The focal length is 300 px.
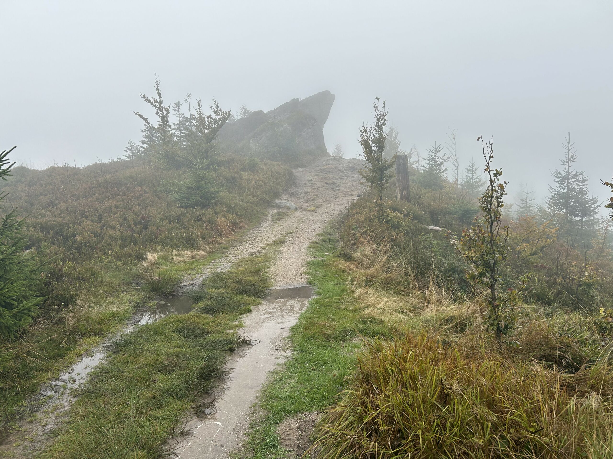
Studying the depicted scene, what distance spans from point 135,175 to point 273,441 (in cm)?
2126

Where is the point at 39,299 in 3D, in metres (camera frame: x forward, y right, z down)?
(5.46, -4.89, 1.29)

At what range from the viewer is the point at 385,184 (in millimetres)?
14938

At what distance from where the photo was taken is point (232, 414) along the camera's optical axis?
11.5 ft

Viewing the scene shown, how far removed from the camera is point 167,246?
1194 centimetres

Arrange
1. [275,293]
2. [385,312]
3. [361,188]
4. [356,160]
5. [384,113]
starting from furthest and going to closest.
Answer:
[356,160] → [361,188] → [384,113] → [275,293] → [385,312]

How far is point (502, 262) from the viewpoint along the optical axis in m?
4.68

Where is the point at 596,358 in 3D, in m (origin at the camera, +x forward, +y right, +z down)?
(3.49, 3.39, 1.51)

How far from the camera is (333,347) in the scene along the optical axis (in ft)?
16.4

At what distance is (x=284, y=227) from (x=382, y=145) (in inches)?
261

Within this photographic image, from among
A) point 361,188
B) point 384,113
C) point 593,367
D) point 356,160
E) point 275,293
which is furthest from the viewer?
point 356,160

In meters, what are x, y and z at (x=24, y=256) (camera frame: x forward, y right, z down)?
(6.41, -6.05, 0.58)

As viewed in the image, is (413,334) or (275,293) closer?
(413,334)

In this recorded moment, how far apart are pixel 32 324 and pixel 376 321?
21.2 ft

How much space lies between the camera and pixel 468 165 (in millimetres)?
38344

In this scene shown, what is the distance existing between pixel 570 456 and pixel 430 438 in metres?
0.89

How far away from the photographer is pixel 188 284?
8.97m

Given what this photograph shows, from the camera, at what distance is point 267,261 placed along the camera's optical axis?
1098 cm

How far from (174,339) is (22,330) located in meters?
2.63

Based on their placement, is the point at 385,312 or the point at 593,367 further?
the point at 385,312

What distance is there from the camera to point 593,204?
82.9 ft

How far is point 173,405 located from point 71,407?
1.44 metres

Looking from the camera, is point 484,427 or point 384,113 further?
point 384,113
